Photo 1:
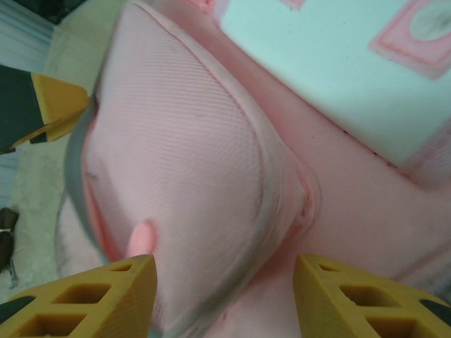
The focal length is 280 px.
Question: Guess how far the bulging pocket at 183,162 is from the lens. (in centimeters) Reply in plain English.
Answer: Close to 11.9 centimeters.

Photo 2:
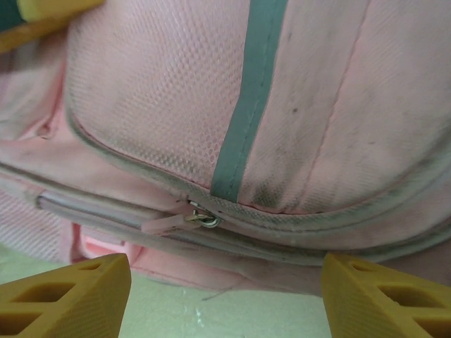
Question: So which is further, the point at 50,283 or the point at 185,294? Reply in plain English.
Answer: Farther: the point at 185,294

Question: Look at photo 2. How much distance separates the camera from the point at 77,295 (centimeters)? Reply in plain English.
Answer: Roughly 6.6 centimeters.

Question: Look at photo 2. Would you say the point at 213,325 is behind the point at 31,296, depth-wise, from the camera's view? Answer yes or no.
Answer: yes

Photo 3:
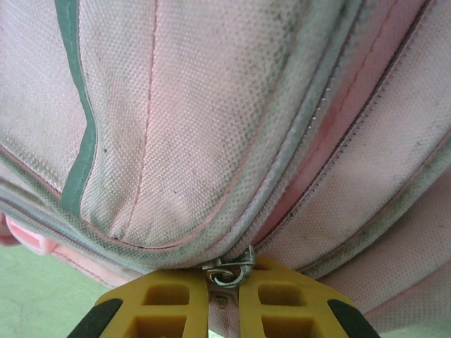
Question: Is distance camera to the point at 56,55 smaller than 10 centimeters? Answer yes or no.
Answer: yes

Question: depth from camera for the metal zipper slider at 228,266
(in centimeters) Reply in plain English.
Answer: Close to 7.8 centimeters.

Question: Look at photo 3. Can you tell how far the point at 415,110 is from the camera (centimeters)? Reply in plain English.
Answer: Depth: 6.9 centimeters.

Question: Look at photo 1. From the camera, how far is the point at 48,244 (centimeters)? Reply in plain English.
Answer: It's about 44.6 centimeters away.

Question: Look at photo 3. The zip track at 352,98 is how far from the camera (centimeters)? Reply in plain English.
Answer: I'd estimate 6.8 centimeters.

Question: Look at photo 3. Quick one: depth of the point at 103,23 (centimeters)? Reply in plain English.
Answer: The depth is 6.7 centimeters.

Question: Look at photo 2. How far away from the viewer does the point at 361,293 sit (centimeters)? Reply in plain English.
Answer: It's 6.9 centimeters away.

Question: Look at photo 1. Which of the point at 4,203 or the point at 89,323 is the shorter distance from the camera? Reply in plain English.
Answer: The point at 89,323 is nearer.

